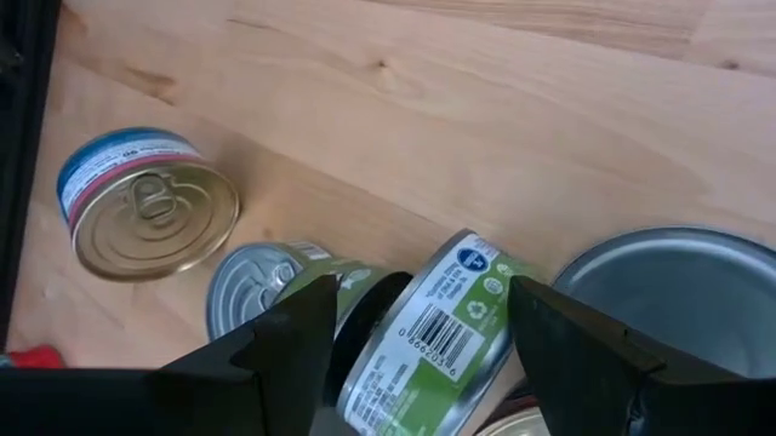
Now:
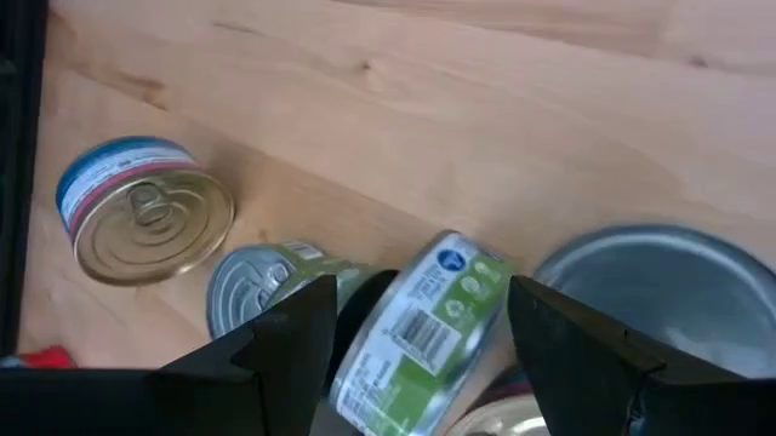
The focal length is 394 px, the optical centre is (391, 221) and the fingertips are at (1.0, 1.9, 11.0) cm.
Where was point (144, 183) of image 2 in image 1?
[149, 174]
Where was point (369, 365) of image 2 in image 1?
[383, 368]
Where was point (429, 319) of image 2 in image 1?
[449, 320]
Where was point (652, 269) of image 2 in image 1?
[679, 276]
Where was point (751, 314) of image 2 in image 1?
out of view
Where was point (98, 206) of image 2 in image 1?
[100, 196]
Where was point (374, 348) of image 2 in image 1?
[389, 350]
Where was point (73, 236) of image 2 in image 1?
[72, 227]
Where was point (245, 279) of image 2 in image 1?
[248, 278]
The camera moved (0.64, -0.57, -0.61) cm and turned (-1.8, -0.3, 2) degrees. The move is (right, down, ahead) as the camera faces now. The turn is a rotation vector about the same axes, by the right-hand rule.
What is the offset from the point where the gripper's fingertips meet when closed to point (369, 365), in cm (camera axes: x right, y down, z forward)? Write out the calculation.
Match in image 1: (383, 368)
Lens distortion: small
Without the rotation = (383, 368) rotated by (1.8, 0.3, -2) degrees = (390, 354)
Parallax in x = 390 - 369 = 21 px
Pixels from centre = 390 - 391 = -1 px
Depth = (focal length * move right - pixels from centre * move ahead) / parallax = (394 * 0.64 - (-1) * (-0.61)) / 21 = (252.16 - 0.61) / 21 = 251.55 / 21 = 12.0 cm
Right of the camera = (x - centre x) * depth / focal length = (369 - 391) * 12.0 / 394 = -0.7 cm
Down from the camera = (y - centre y) * depth / focal length = (365 - 221) * 12.0 / 394 = 4.4 cm
From the fingertips = (right, down, depth) - fingertips = (-0.7, 4.4, 12.0) - (1.0, 1.9, 11.0) = (-1.7, 2.5, 1.0) cm
Would closing now pinch that exact spot? no
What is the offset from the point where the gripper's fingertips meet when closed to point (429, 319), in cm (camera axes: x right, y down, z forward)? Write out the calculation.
Match in image 1: (449, 320)
Lens distortion: small
Without the rotation = (449, 320) rotated by (1.8, 0.3, -2) degrees = (454, 305)
Parallax in x = 454 - 429 = 25 px
Pixels from centre = 454 - 391 = 63 px
Depth = (focal length * move right - pixels from centre * move ahead) / parallax = (394 * 0.64 - 63 * (-0.61)) / 25 = (252.16 - (-38.43)) / 25 = 290.59 / 25 = 11.6 cm
Right of the camera = (x - centre x) * depth / focal length = (429 - 391) * 11.6 / 394 = 1.1 cm
Down from the camera = (y - centre y) * depth / focal length = (319 - 221) * 11.6 / 394 = 2.9 cm
From the fingertips = (right, down, depth) - fingertips = (1.1, 2.9, 11.6) - (1.0, 1.9, 11.0) = (0.1, 1.0, 0.6) cm
Would closing now pinch that exact spot? maybe
